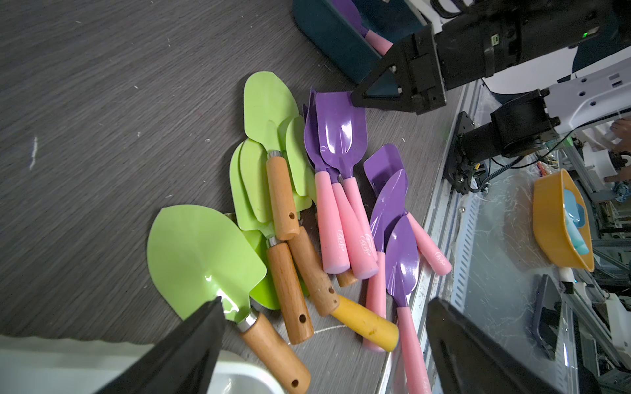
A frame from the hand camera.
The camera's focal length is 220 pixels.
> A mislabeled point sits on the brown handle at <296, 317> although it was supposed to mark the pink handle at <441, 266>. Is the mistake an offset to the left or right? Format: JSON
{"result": "left"}
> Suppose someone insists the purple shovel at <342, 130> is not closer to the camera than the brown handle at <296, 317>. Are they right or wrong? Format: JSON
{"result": "right"}
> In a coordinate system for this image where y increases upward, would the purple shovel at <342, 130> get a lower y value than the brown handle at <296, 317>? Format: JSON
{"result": "no"}
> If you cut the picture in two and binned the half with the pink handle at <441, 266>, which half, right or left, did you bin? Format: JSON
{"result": "right"}
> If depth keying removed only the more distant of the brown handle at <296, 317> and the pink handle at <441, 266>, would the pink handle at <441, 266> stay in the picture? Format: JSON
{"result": "no"}
